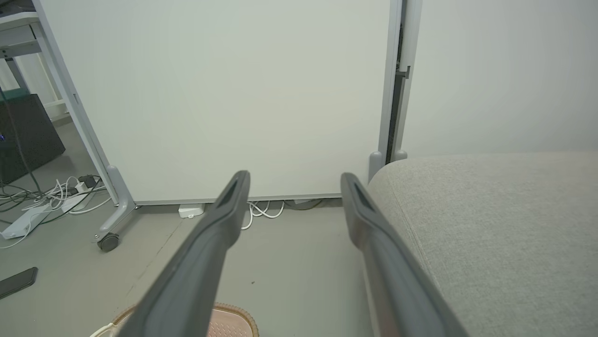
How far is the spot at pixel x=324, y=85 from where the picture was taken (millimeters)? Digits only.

660

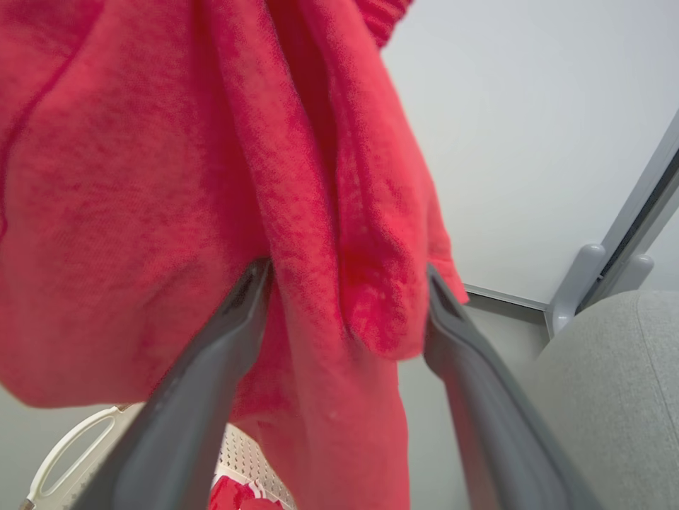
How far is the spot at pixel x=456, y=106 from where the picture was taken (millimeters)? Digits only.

548

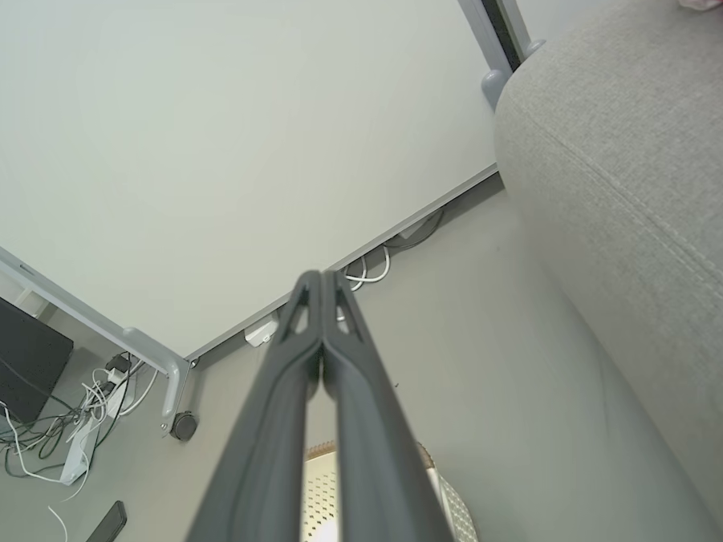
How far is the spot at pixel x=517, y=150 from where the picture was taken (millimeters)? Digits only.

385

